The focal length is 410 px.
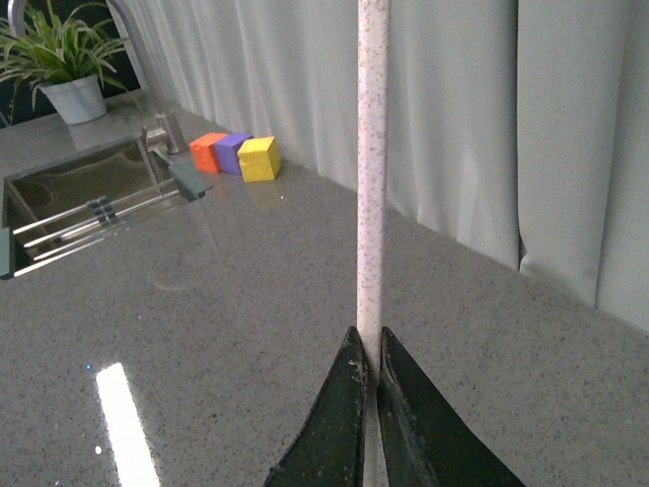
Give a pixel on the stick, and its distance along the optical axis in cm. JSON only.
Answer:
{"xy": [370, 183], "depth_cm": 8.1}

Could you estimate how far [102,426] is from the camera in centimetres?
37.7

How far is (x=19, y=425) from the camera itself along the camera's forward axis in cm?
39.5

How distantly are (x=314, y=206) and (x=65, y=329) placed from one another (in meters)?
0.39

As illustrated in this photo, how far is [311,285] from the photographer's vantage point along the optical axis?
1.635 ft

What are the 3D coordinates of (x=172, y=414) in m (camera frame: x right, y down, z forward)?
(-0.142, 0.156, 0.376)

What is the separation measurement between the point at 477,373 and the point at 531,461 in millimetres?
82

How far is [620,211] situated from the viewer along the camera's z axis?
36.0cm

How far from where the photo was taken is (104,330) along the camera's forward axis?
1.620 feet

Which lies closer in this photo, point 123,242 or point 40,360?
point 40,360

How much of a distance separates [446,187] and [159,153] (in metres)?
0.75

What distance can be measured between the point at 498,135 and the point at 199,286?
40.1 cm

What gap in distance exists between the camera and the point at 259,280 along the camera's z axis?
0.53 m

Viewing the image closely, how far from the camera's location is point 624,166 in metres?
0.34

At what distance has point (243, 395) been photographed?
0.38 metres

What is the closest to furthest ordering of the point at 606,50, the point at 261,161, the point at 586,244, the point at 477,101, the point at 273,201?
1. the point at 606,50
2. the point at 586,244
3. the point at 477,101
4. the point at 273,201
5. the point at 261,161

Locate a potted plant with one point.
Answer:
[62,60]

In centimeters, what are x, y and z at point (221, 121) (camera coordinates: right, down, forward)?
(-27.3, -33.6, 106.4)

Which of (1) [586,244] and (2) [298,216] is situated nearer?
(1) [586,244]

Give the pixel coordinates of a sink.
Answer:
[81,183]
